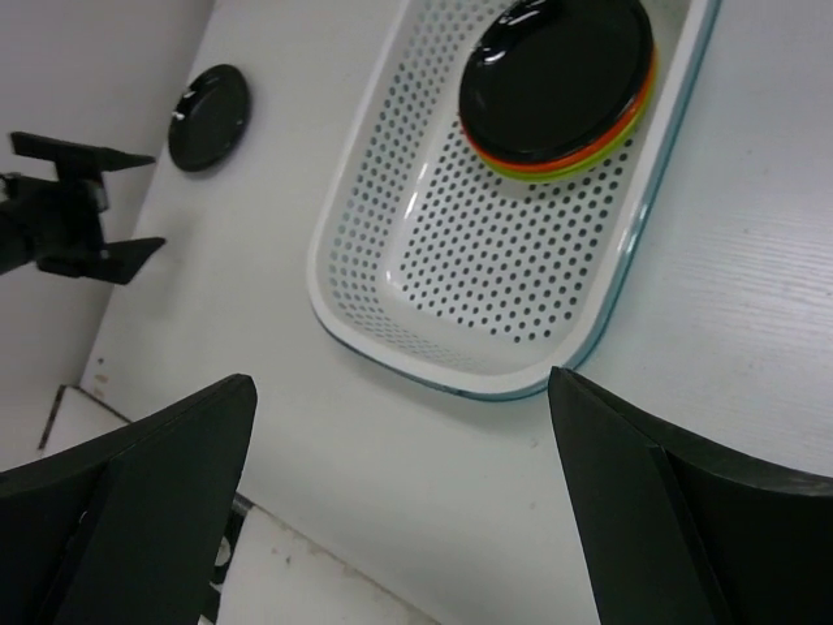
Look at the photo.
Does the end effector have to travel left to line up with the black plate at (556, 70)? No.
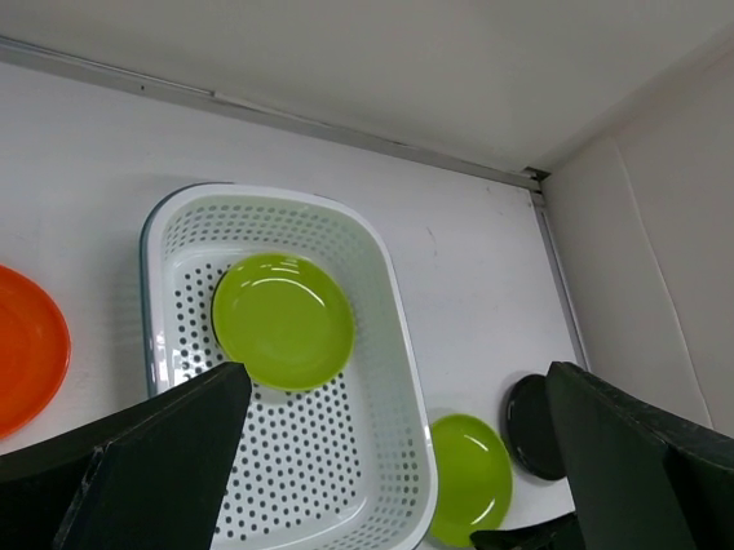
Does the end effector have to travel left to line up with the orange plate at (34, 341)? Yes.
